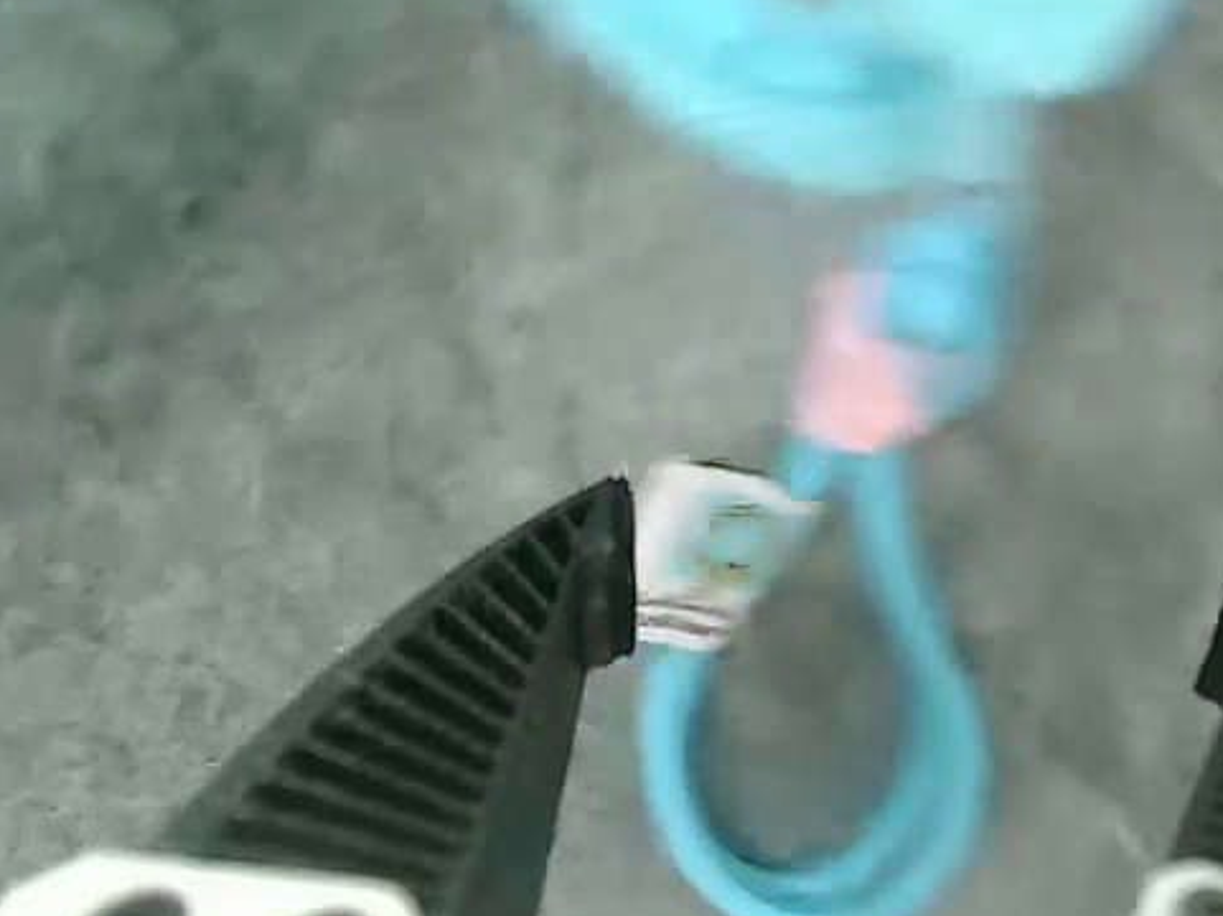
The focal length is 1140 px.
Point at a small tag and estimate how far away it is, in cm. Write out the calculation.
Location: (718, 530)
Endpoints: (702, 649), (734, 472)
Apparent span = sqrt((734 - 702)^2 + (649 - 472)^2) = 180 px
Physical span ≈ 2.7 cm
Distance from the camera = focal length * physical span / apparent span = 1140 * 2.7 / 180 = 17.1 cm
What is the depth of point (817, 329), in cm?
17.4
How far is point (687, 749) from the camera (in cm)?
17.1
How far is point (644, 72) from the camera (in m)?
0.170
